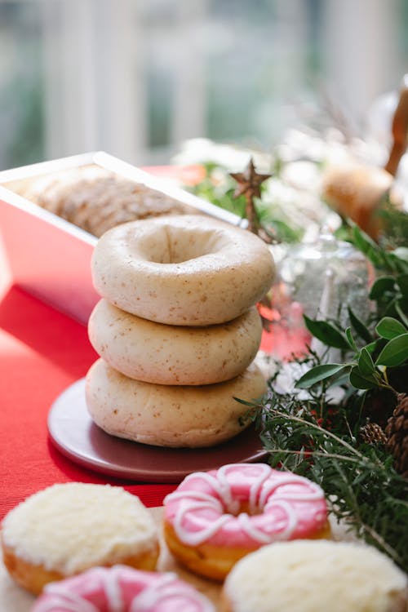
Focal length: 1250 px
Query: What distance is there between the spot at x=81, y=520 and the round grey plate at x=135, y=454 in centimeters?
Result: The segment joining the spot at x=81, y=520 and the round grey plate at x=135, y=454 has a length of 12.3 centimeters.
Query: Can you tell how far the spot at x=274, y=503 is from the camera in centimeters?
Result: By my estimate, the spot at x=274, y=503 is 63.6 centimeters from the camera.
Query: Tell me the distance from the viewpoint to the round grey plate. I need it in centimeters.
Result: The depth of the round grey plate is 73.6 centimeters.
Query: How far does the plain white donut at x=182, y=268 sit from the pink frosted donut at x=239, y=514 in centimeters?
Result: The actual distance between the pink frosted donut at x=239, y=514 and the plain white donut at x=182, y=268 is close to 14.7 centimeters.
